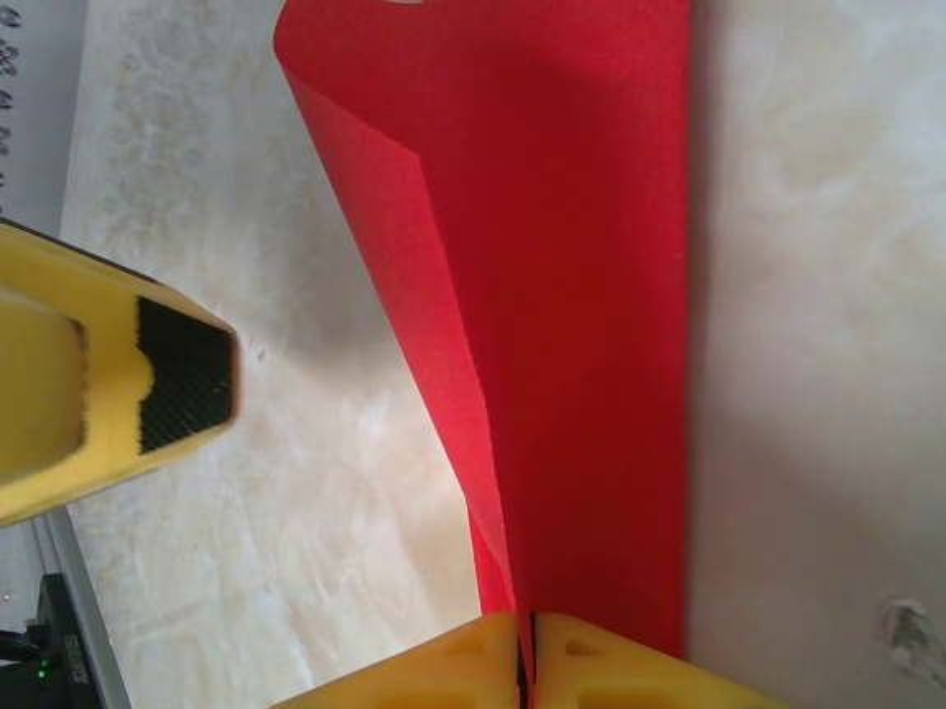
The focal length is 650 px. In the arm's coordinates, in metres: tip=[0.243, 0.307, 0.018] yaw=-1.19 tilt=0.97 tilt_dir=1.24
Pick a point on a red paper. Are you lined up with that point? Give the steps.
Red paper: at (502, 139)
Where the gripper would land, going straight down: (572, 636)
Offset right in the picture ≈ 0.000 m
Offset up in the picture ≈ 0.075 m
Picture right, in the arm's axes = (cos(yaw), sin(yaw)) = (cos(-1.19), sin(-1.19)) = (0.372, -0.928)
Picture up, in the arm's axes = (-sin(yaw), cos(yaw)) = (0.928, 0.372)
Move = offset right × picture right + offset up × picture up = 0.000 × (0.372, -0.928) + 0.075 × (0.928, 0.372) = (0.070, 0.028) m
Goal = tip + move = (0.243, 0.307) + (0.070, 0.028) = (0.313, 0.335) m
Length of the move = √(0.070² + 0.028²) = 0.075 m
Lined up (within 0.02 m)? 0.075 ≥ 0.02, so no
